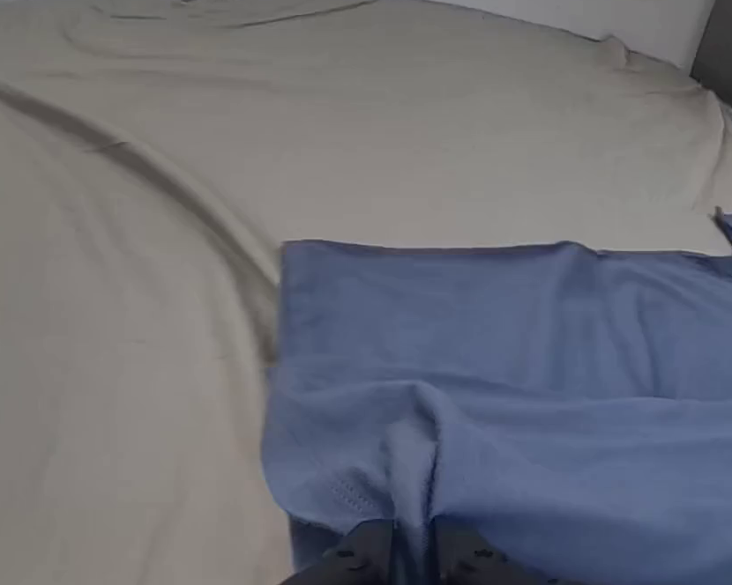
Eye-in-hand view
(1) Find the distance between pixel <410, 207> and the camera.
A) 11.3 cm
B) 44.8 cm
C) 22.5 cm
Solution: B) 44.8 cm
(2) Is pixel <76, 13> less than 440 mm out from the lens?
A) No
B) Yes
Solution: A) No
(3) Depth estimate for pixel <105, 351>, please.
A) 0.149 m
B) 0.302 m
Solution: B) 0.302 m
